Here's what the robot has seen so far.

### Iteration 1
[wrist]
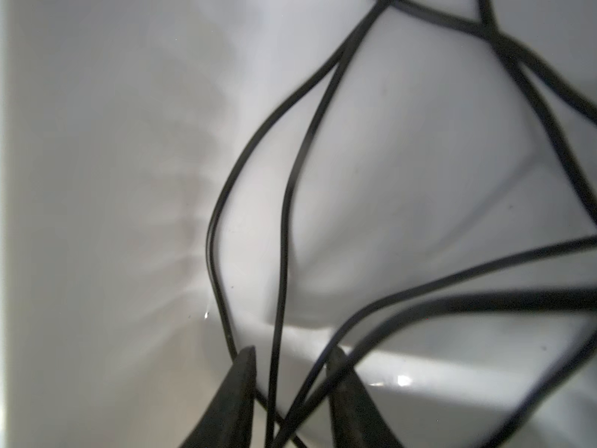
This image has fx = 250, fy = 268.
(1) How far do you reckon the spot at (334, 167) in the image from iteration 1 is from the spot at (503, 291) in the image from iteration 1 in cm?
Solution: Roughly 6.9 centimetres.

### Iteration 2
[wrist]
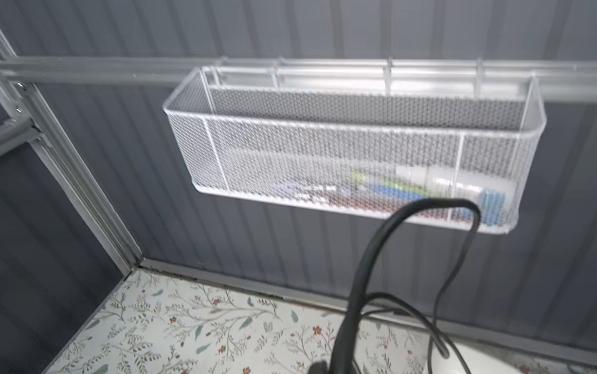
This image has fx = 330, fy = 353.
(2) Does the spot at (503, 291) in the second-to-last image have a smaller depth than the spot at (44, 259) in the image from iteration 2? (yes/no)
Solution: Yes.
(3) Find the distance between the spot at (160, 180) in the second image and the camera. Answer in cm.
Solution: Roughly 69.1 centimetres.
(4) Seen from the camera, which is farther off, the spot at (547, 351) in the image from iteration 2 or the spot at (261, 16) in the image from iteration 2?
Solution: The spot at (547, 351) in the image from iteration 2.
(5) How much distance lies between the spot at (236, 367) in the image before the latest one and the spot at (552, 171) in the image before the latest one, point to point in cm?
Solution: Roughly 11.2 centimetres.
